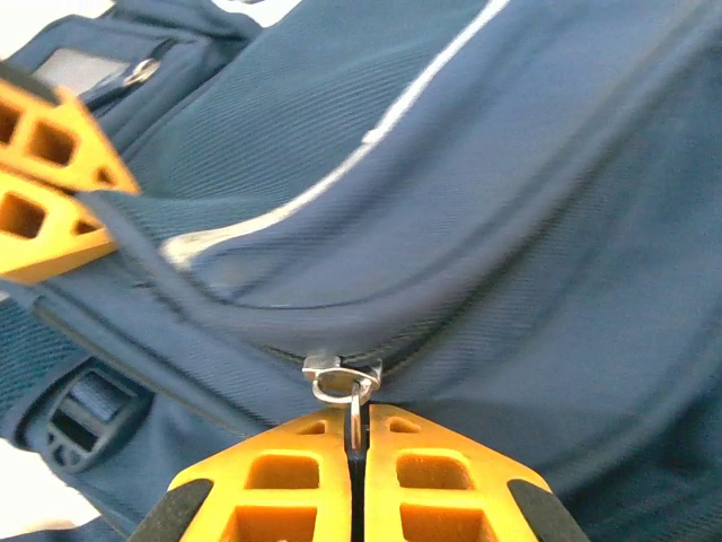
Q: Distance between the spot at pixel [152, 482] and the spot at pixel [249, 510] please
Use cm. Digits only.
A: 11.8
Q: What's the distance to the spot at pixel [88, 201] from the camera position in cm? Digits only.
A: 11.1
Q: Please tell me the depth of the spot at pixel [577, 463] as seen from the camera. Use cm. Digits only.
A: 10.8
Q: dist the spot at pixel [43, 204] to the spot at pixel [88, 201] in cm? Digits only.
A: 1.5
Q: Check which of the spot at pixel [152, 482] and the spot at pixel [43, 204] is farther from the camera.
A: spot at pixel [152, 482]
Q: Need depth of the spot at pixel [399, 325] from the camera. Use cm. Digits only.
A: 8.9
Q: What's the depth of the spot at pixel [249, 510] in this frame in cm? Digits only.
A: 5.9
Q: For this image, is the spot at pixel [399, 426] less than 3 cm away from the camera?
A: no
